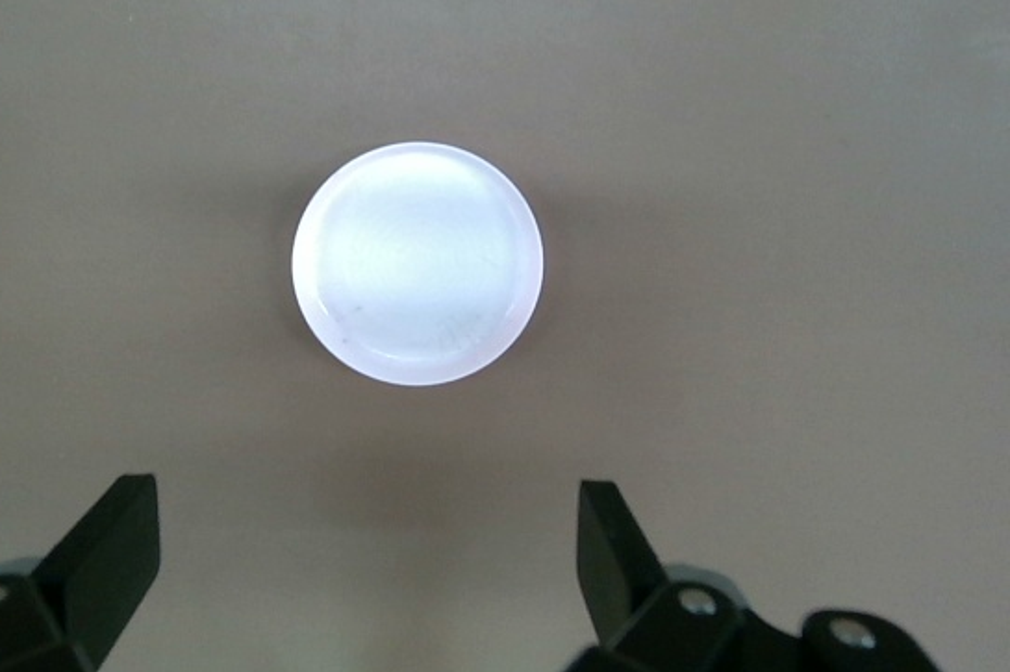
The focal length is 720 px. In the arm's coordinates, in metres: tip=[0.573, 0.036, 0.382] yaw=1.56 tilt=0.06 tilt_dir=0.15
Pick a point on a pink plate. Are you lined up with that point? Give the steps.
Pink plate: pixel (419, 263)
Going straight down, the gripper lands at: (396, 225)
Gap right in the picture ≈ 0.016 m
Gap up in the picture ≈ -0.030 m
Picture right, in the arm's axes = (cos(yaw), sin(yaw)) = (cos(1.56), sin(1.56)) = (0.011, 1.000)
Picture up, in the arm's axes = (-sin(yaw), cos(yaw)) = (-1.000, 0.011)
Move = gap right * picture right + gap up * picture up = 0.016 * (0.011, 1.000) + (-0.030) * (-1.000, 0.011) = (0.030, 0.016) m
Goal = tip + move = (0.573, 0.036) + (0.030, 0.016) = (0.603, 0.052) m
Distance to move = sqrt(0.030^2 + 0.016^2) = 0.034 m
Lined up (within 0.02 m)? 0.034 >= 0.02, so no
